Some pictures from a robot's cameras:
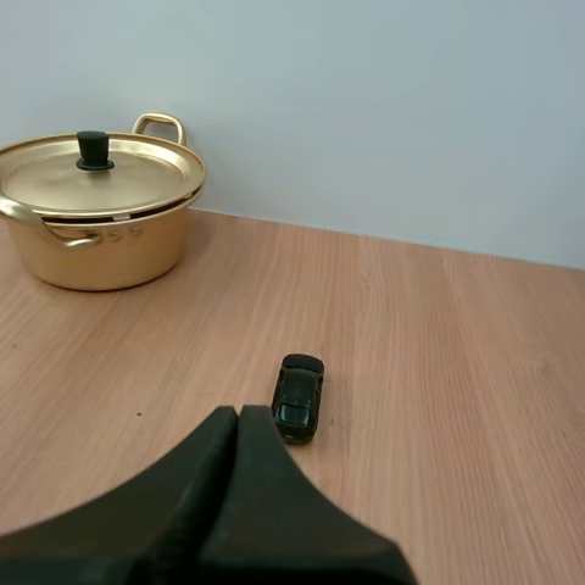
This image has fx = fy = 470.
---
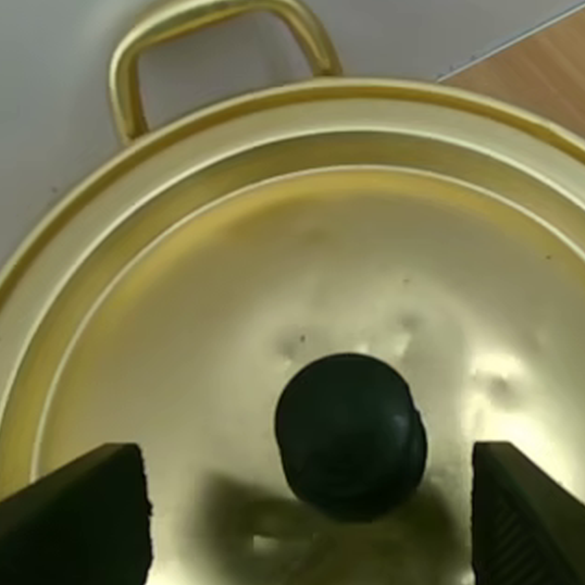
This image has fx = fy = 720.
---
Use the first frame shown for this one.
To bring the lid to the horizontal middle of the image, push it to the right.
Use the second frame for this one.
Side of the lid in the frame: right.
